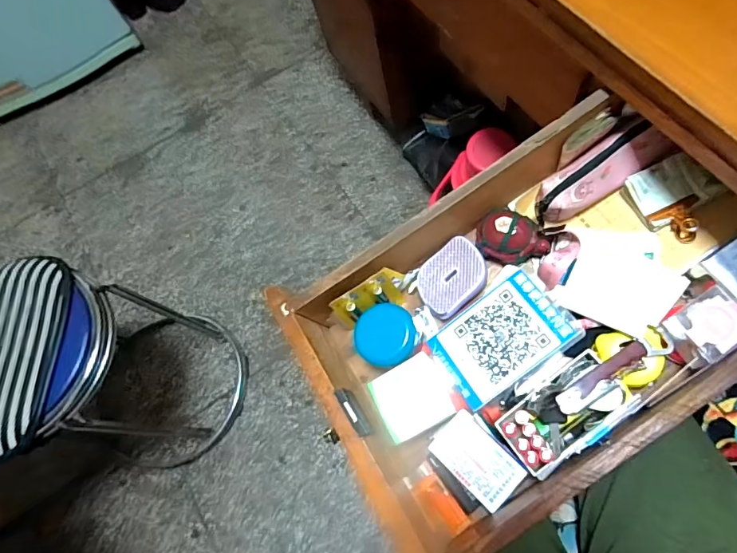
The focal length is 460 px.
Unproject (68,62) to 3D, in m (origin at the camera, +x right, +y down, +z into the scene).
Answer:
(-0.928, -0.670, 1.540)

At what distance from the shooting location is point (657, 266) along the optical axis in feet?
1.502

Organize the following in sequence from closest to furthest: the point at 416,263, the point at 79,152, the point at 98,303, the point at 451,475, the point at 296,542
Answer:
the point at 451,475, the point at 416,263, the point at 98,303, the point at 296,542, the point at 79,152

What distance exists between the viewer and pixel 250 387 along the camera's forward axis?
3.789 ft

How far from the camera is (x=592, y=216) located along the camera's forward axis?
516mm

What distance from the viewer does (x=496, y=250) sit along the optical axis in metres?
0.518

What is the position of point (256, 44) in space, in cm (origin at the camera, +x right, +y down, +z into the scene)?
(-35.9, -75.8, 153.8)

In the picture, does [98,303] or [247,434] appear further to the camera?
[247,434]

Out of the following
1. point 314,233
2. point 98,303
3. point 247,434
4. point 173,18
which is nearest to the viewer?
point 98,303

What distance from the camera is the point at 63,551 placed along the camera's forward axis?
3.439 feet

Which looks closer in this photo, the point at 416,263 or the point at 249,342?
the point at 416,263

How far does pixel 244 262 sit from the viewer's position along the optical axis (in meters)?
1.281

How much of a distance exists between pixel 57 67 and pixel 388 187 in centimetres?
112.7

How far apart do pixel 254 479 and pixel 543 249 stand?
0.880m

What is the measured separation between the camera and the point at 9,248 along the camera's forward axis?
1358 millimetres

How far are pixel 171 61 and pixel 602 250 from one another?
1.546 m

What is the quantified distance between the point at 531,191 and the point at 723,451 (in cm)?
40.1

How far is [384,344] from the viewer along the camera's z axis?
50.7 cm

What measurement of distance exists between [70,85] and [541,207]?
1.654 m

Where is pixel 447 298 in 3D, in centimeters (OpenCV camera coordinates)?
(9.1, 2.5, 52.0)

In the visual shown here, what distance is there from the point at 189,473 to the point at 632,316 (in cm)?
102.8

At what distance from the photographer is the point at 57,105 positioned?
156.4 centimetres

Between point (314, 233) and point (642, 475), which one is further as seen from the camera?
point (314, 233)
